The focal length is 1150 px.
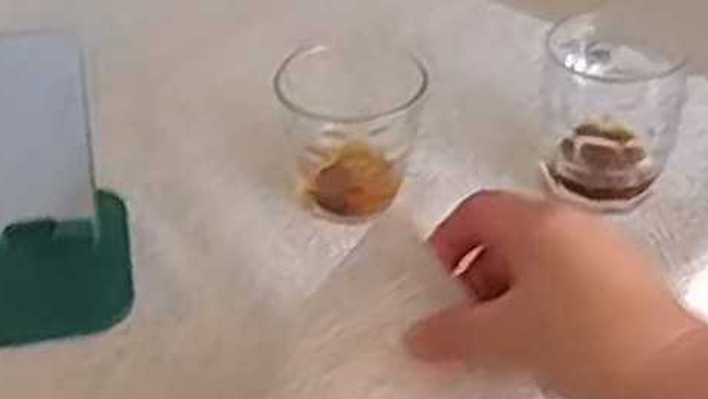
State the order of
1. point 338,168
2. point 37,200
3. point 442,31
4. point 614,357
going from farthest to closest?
point 442,31
point 338,168
point 37,200
point 614,357

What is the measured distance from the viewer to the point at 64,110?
23.12 inches

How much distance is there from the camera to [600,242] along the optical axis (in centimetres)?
42.3

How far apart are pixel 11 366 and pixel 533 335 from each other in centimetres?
28.4

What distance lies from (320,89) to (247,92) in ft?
0.52

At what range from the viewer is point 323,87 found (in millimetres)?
633

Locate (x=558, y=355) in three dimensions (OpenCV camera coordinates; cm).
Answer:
(7.1, 5.4, 40.7)

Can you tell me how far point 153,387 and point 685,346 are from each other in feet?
0.88

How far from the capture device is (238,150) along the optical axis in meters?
0.72

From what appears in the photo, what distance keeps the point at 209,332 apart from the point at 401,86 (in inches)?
6.81

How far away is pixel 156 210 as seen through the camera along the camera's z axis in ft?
2.21

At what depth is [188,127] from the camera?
0.74 metres

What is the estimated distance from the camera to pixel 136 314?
59.9cm

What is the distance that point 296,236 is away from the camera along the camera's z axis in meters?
0.65

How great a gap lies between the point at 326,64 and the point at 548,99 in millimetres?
126

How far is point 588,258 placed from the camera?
0.42 m

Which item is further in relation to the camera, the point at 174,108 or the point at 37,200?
the point at 174,108

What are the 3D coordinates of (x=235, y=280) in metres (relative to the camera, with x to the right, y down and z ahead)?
(-0.064, 0.044, 0.622)

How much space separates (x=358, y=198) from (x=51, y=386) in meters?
0.20

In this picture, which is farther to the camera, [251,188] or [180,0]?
[180,0]

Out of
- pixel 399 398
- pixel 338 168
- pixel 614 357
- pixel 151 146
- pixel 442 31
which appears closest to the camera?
pixel 614 357

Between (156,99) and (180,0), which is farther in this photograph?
(180,0)

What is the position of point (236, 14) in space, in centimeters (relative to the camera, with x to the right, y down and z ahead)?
(-9.0, -14.2, 87.5)
